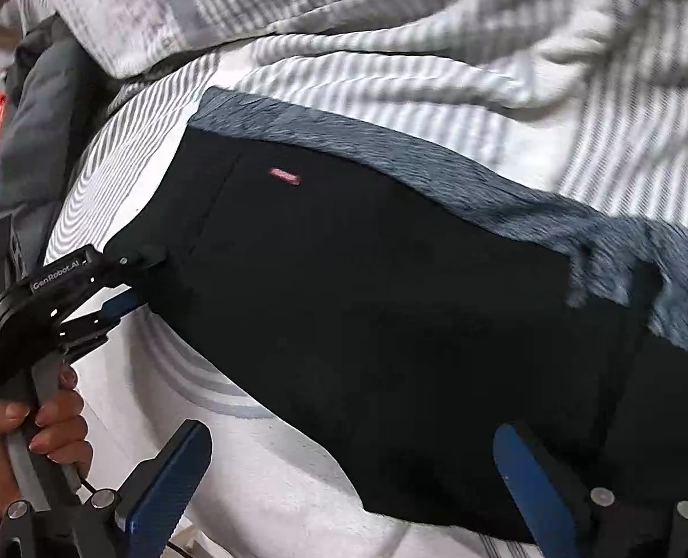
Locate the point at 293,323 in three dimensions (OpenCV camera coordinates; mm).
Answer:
(-31, 27, 213)

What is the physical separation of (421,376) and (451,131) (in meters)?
0.163

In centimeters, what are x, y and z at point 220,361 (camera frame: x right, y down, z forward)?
(-8.4, 5.5, 22.5)

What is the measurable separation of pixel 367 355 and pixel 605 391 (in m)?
0.136

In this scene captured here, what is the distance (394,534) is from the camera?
167 millimetres

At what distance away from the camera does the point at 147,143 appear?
0.364 metres

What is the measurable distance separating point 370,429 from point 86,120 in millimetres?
654

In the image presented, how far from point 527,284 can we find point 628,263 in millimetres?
66

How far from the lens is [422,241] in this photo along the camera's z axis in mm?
201

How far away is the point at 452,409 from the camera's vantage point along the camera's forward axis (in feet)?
0.566

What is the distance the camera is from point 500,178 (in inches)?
7.77

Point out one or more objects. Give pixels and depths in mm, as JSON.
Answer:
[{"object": "small pink label", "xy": [284, 175], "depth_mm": 229}, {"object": "pants", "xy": [389, 307], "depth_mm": 199}]

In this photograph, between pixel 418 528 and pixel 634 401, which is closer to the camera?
pixel 634 401

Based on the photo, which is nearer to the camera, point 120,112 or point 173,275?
point 173,275

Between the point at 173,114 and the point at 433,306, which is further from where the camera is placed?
the point at 173,114

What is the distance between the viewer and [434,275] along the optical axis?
19.6 cm

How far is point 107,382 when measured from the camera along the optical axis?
0.955 feet

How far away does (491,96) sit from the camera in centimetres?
20.6
